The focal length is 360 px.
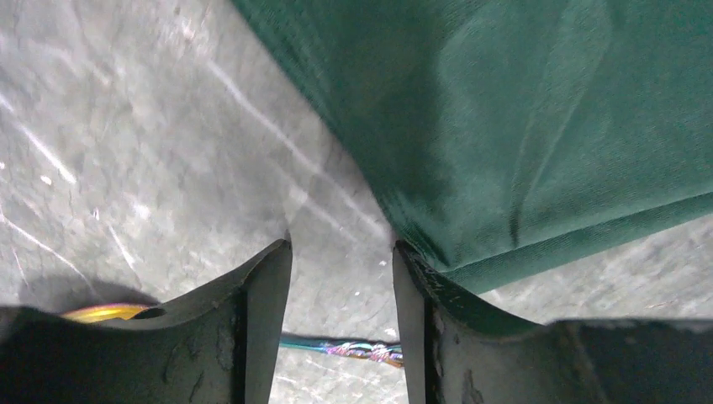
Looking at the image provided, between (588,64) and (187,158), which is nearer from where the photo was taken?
(588,64)

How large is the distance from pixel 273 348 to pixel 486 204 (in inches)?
3.52

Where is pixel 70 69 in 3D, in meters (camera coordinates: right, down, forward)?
(-0.090, -0.043, 0.113)

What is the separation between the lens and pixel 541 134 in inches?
4.60

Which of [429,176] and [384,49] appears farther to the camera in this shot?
[429,176]

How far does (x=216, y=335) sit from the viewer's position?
0.07 metres

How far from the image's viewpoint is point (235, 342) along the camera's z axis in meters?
0.08

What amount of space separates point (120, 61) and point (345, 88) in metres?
0.07

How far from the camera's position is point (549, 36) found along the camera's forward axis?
0.330 feet

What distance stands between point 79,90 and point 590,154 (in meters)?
0.17

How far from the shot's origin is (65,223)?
5.97 inches

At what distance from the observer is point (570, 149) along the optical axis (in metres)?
0.12

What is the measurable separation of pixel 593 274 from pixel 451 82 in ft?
0.36

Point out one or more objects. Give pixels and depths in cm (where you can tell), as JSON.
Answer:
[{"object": "gold utensil", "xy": [101, 314]}, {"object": "napkin", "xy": [538, 126], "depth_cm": 11.6}, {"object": "thin iridescent utensil handle", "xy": [353, 347], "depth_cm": 18.9}]

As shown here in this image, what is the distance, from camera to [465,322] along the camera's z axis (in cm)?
6.9

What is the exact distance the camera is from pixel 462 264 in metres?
0.15

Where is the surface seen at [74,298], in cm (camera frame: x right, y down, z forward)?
(-14.1, 4.7, 18.1)
